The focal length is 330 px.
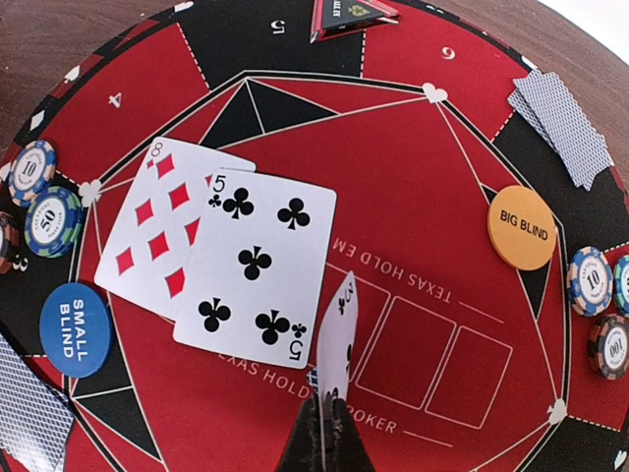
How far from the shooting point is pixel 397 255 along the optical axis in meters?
0.156

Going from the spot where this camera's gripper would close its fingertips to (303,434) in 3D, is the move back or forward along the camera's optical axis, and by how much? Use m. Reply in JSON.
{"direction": "back", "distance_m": 0.023}

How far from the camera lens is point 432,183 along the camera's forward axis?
6.57 inches

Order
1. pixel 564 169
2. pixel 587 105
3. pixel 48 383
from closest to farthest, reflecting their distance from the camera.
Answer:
pixel 48 383 < pixel 564 169 < pixel 587 105

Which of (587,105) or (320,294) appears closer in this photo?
(320,294)

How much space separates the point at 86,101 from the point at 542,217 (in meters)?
0.289

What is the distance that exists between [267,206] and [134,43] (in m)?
0.161

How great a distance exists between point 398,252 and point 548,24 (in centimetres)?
29.4

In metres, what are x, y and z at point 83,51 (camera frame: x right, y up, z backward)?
(-0.179, 0.138, -0.183)

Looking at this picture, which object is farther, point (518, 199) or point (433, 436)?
point (518, 199)

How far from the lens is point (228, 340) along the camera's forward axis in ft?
0.455

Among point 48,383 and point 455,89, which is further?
point 455,89

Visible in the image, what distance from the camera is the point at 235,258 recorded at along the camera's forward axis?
0.487 feet

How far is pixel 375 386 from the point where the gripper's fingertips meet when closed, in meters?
0.055

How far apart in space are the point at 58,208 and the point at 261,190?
11.6 centimetres

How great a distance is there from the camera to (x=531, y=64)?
0.201 m

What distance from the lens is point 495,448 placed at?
0.432 feet

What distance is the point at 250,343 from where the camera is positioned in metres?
0.139

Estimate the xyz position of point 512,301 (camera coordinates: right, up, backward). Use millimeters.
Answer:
(102, -36, -153)

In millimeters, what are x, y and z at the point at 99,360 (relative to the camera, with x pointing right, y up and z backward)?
(-105, -61, -129)

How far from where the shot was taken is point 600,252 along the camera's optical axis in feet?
0.503

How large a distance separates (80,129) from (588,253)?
0.317m

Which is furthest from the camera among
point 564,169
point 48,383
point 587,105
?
point 587,105

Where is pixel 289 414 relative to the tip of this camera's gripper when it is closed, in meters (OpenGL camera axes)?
(-0.015, -0.026, -0.041)

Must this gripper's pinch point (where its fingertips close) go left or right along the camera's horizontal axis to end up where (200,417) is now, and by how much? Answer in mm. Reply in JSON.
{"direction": "left", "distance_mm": 55}

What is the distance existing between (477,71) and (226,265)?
0.200 metres

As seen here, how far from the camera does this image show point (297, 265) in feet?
0.492
